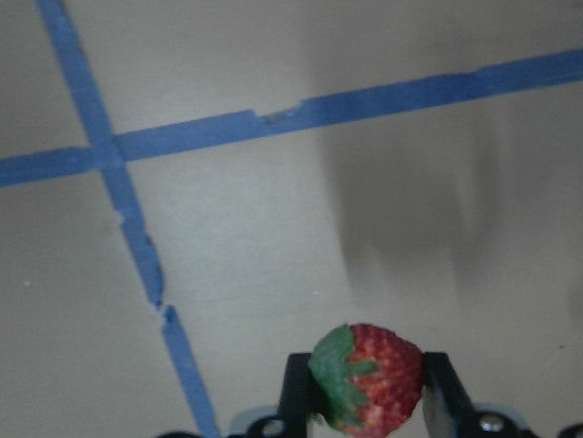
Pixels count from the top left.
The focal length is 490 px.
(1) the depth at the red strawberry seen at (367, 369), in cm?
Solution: Approx. 13.3 cm
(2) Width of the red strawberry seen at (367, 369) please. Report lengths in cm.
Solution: Approx. 3.2 cm
